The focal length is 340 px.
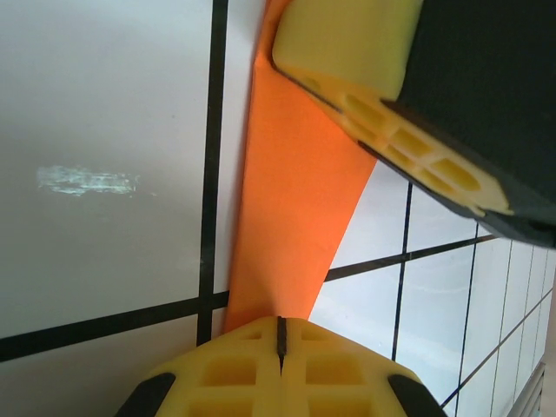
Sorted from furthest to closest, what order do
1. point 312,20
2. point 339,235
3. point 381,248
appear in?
point 381,248 → point 339,235 → point 312,20

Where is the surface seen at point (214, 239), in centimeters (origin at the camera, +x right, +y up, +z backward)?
(-1.5, -0.7, -8.1)

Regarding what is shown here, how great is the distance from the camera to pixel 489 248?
24.3cm

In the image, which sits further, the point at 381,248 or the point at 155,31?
the point at 381,248

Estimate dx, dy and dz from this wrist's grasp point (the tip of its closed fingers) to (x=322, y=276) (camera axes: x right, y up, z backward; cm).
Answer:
(1.3, 1.4, -1.3)

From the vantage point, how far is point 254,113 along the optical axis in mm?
84

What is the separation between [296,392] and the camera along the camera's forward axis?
0.058m

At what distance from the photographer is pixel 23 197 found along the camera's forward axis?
0.054m

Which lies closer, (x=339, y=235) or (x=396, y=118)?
(x=396, y=118)

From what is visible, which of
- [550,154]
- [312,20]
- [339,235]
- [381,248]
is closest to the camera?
[550,154]

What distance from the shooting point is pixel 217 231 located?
8.1 cm

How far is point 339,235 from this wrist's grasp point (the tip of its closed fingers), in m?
0.036

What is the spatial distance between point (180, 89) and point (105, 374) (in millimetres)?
59

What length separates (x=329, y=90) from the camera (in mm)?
75

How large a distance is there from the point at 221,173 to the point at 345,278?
63mm

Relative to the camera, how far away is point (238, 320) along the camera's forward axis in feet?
0.286

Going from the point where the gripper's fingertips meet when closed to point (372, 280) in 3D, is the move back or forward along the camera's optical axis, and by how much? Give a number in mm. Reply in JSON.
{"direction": "forward", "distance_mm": 40}

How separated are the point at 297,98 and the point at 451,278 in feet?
0.509

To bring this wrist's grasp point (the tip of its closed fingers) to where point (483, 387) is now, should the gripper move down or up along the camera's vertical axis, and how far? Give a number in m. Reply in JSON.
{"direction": "down", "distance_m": 0.109}

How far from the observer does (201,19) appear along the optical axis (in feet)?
0.237

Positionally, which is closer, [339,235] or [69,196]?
[69,196]

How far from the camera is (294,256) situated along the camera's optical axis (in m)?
0.097

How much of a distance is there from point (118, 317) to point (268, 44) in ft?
0.231

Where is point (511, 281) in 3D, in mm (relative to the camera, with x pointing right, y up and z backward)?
(209, -64, -303)

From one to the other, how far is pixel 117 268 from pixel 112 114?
0.095 feet

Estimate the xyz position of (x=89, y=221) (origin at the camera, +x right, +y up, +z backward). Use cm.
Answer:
(-3.4, -0.2, -6.1)

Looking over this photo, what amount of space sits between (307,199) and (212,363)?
4.9cm
